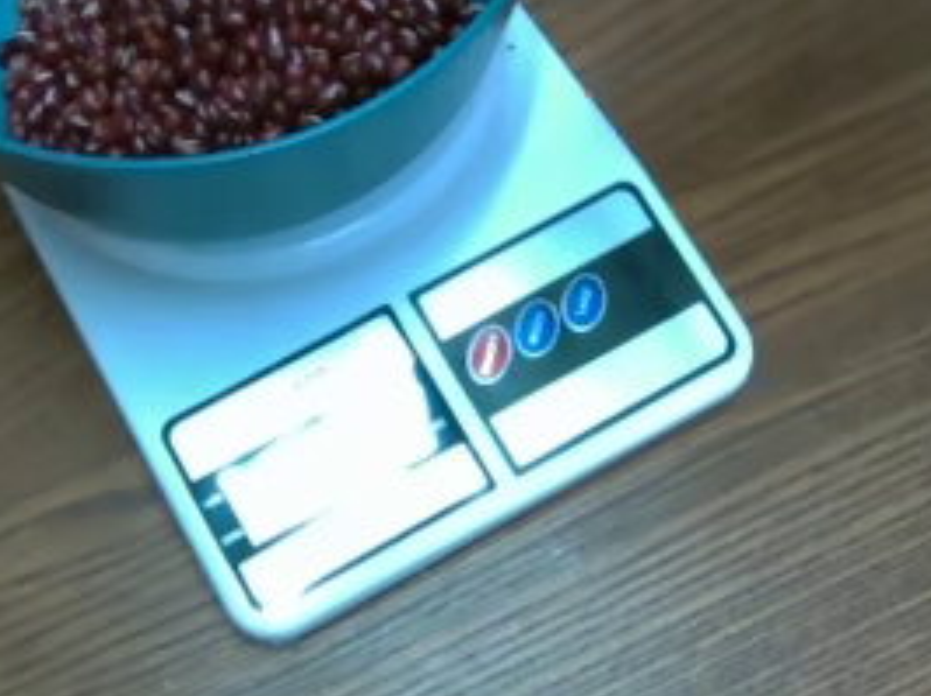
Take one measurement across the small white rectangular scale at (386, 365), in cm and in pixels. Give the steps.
True span ≈ 15.1 cm
Opposite edges: (131, 428), (633, 157)
Span in pixels = √((633 - 131)² + (428 - 157)²) = 570 px
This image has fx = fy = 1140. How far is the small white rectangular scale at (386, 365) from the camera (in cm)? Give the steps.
Depth = focal length · true span / span in pixels = 1140 · 15.1 / 570 = 30.2 cm
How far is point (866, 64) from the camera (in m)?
0.33
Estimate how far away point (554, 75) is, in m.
0.31
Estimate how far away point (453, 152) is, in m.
0.30
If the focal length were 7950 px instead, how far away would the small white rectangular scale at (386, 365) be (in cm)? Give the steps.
Depth = focal length · true span / span in pixels = 7950 · 15.1 / 570 = 210.6 cm
